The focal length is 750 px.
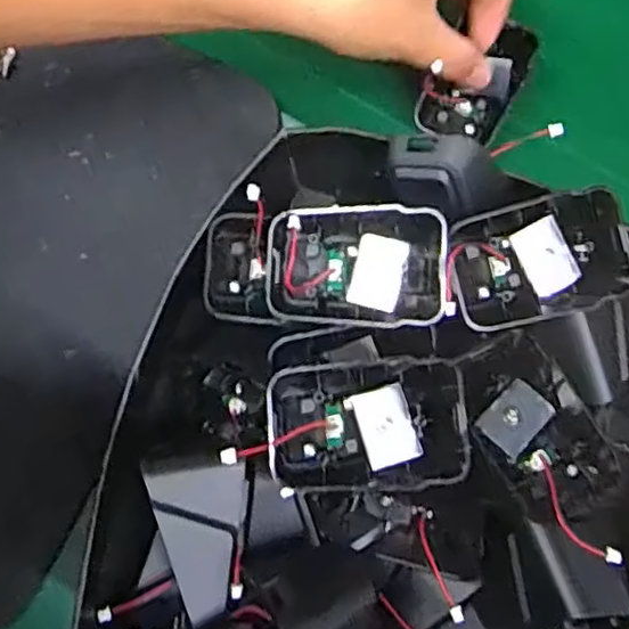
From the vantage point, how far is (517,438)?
11.34 inches

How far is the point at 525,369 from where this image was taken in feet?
0.967

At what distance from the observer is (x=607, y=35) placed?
0.423 m

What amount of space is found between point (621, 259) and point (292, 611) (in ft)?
0.579

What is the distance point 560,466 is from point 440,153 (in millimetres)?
128

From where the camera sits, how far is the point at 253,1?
0.305 metres

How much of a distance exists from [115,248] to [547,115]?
0.255 m

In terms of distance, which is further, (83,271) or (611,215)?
(83,271)

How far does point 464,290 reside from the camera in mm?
290

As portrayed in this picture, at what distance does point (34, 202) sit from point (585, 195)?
26.9cm

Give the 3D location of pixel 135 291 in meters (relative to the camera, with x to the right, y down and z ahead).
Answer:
(-0.089, -0.012, 0.378)

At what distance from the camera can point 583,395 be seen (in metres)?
0.288

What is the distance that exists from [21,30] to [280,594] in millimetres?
237

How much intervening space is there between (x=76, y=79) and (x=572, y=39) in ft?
0.926

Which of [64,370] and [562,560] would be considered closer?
[562,560]

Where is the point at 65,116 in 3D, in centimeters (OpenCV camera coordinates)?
(-12.9, -10.3, 39.3)

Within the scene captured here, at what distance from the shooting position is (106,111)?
1.288 ft

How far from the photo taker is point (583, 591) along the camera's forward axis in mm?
276

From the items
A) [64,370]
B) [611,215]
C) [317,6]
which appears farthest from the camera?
[64,370]

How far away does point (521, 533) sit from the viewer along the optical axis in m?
0.290

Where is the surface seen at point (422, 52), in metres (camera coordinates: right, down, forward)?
(0.050, -0.122, 0.341)

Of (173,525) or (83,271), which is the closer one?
(173,525)

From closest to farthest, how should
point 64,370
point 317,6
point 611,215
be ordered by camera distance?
point 611,215, point 317,6, point 64,370
